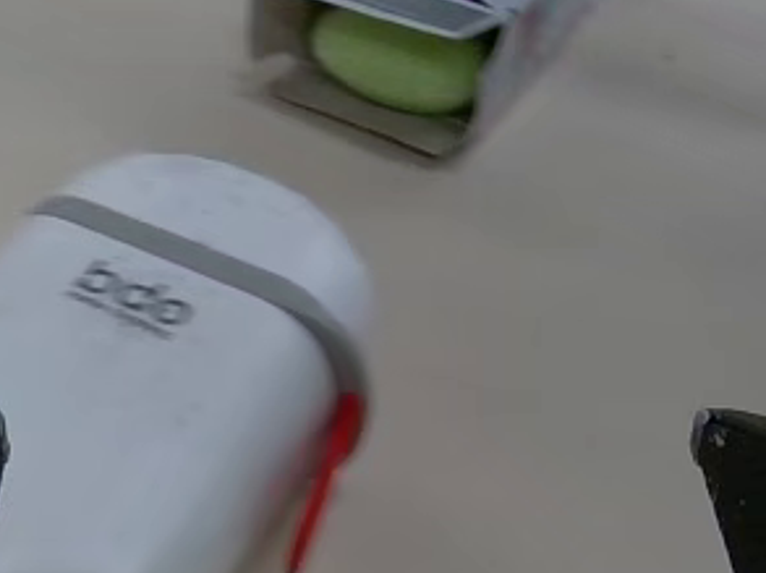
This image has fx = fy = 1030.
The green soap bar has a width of 2.1 cm.
